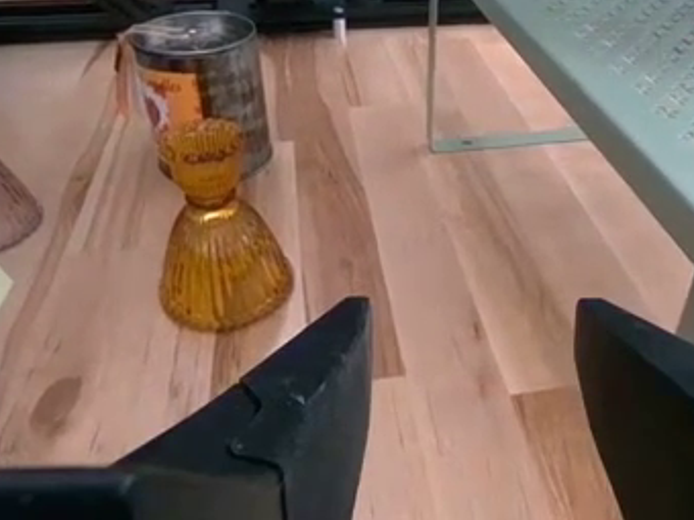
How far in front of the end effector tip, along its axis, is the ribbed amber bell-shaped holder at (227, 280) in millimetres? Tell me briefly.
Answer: 198 mm forward.
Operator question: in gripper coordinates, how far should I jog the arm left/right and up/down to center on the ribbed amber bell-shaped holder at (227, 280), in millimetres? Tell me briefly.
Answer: Shift 109 mm left and 90 mm down.
